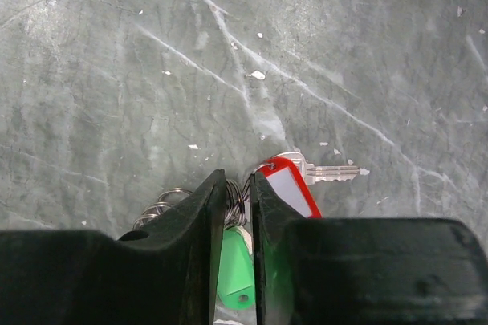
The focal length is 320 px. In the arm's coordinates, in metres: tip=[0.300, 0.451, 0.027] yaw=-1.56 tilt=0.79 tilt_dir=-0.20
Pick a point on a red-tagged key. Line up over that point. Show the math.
Red-tagged key: at (284, 176)
Spot straight below the gripper: (237, 167)
Gap right in the image ≈ 0.024 m
Gap up in the image ≈ -0.004 m
Image right, in the arm's axes = (cos(yaw), sin(yaw)) = (cos(-1.56), sin(-1.56)) = (0.011, -1.000)
Image up, in the arm's axes = (-sin(yaw), cos(yaw)) = (1.000, 0.011)
Move = gap right · image right + gap up · image up = 0.024 · (0.011, -1.000) + (-0.004) · (1.000, 0.011) = (-0.004, -0.024) m
Target = tip + move = (0.300, 0.451) + (-0.004, -0.024) = (0.296, 0.427) m
Length of the move = √((-0.004)² + (-0.024)²) = 0.024 m
Lined up before the move (within 0.02 m)? 0.024 ≥ 0.02, so no
